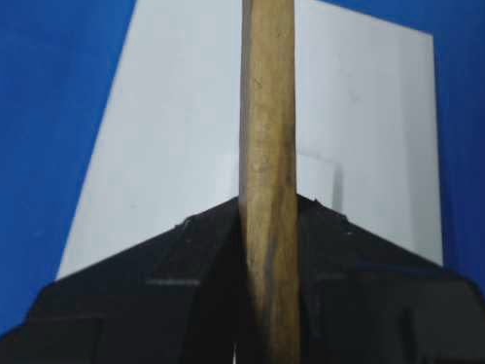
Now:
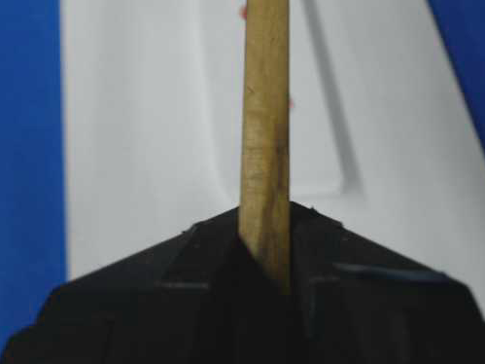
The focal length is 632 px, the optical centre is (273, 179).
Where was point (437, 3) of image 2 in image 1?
hidden
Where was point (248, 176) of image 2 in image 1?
moved
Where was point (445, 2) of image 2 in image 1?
hidden
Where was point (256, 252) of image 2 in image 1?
moved
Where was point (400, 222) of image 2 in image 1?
out of view
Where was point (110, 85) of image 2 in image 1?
hidden
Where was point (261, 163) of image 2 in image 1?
moved
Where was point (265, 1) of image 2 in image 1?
moved
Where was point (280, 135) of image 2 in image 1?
moved
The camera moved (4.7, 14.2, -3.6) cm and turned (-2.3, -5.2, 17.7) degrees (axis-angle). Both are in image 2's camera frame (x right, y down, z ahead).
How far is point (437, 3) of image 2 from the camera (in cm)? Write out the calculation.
Same point in image 1: hidden, so can't triangulate
Depth by eye ≈ 41.6 cm
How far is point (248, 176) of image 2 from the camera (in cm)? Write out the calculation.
Same point in image 1: it moved, so can't triangulate
Depth by eye ≈ 13.2 cm
